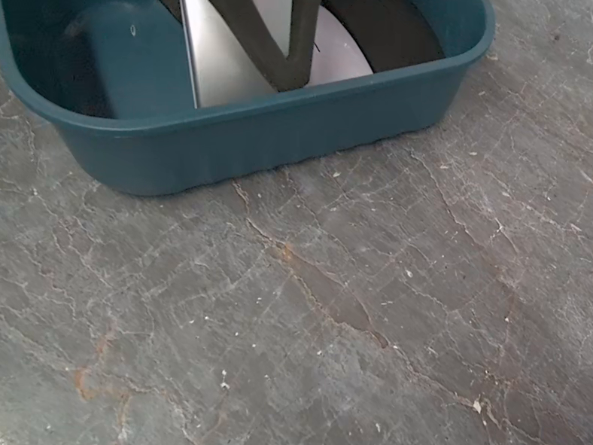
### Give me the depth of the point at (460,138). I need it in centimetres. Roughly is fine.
Around 32 centimetres.

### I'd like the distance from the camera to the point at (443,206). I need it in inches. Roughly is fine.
Approximately 12 inches.

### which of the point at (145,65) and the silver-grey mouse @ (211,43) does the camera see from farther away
The point at (145,65), by depth.

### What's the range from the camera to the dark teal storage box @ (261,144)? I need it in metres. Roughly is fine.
Around 0.27 metres.

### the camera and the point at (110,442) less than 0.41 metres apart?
yep

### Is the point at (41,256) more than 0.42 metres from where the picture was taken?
nope

